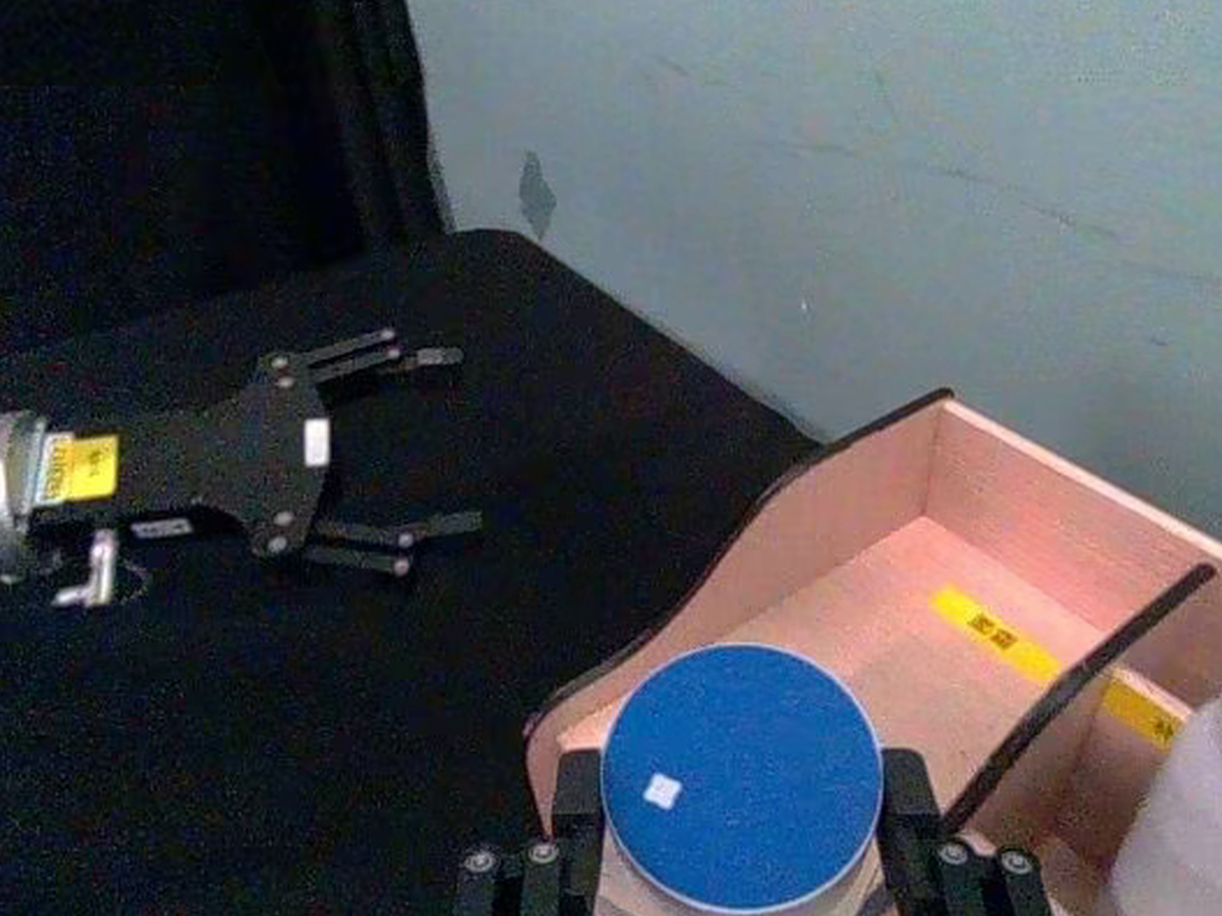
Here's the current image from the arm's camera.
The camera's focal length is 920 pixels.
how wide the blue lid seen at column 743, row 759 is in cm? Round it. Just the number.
5
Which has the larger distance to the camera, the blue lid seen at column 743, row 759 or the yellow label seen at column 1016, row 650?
yellow label
